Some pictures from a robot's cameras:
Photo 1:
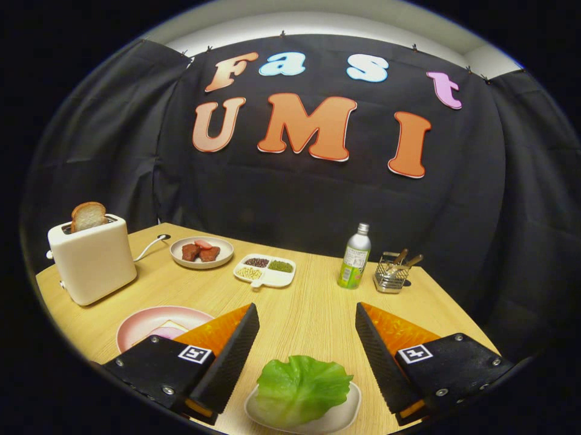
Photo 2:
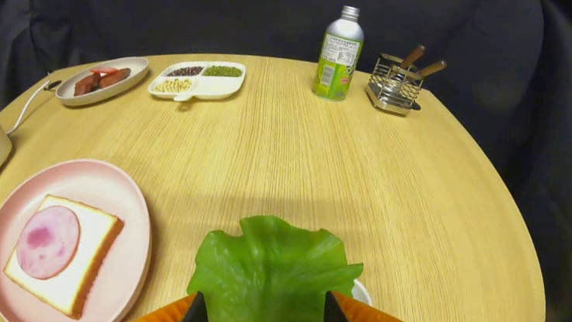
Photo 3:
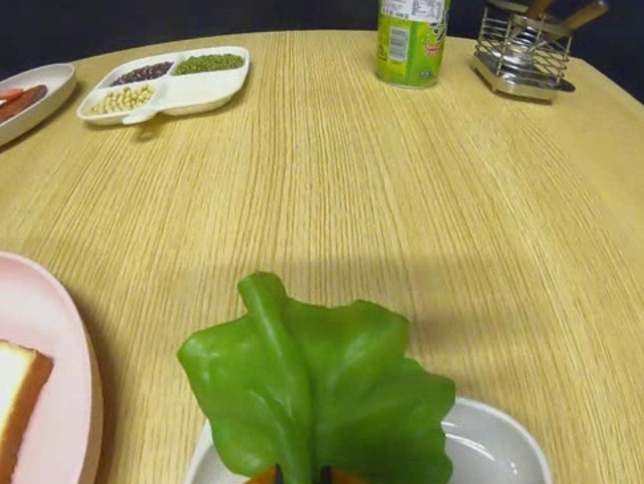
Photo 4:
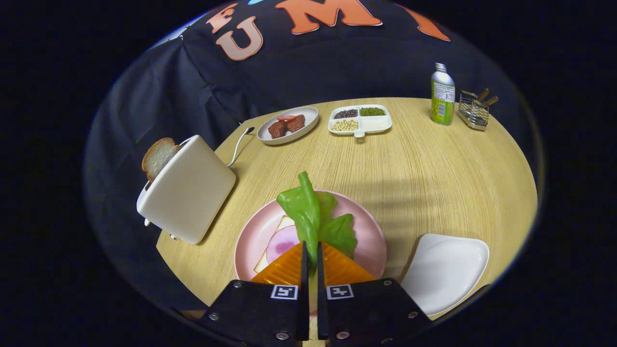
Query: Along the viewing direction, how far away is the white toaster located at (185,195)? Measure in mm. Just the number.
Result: 228
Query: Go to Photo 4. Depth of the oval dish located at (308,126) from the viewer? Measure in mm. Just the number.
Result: 399
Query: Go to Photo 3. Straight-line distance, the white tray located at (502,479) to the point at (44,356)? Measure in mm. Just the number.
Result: 215
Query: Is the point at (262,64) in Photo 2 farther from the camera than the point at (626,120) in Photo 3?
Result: Yes.
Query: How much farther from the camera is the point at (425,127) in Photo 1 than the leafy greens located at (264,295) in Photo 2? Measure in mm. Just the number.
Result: 453
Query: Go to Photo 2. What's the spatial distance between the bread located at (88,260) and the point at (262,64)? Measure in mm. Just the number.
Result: 520
